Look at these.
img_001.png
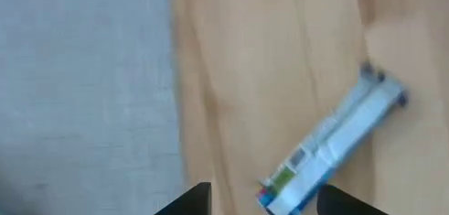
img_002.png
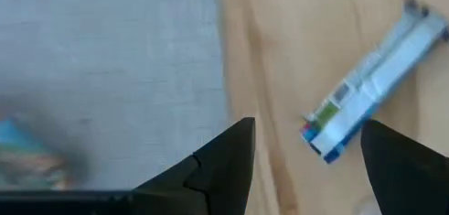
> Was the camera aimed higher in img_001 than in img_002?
Yes.
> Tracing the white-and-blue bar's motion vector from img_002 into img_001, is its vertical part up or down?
Down.
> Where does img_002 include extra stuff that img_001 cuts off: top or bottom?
Bottom.
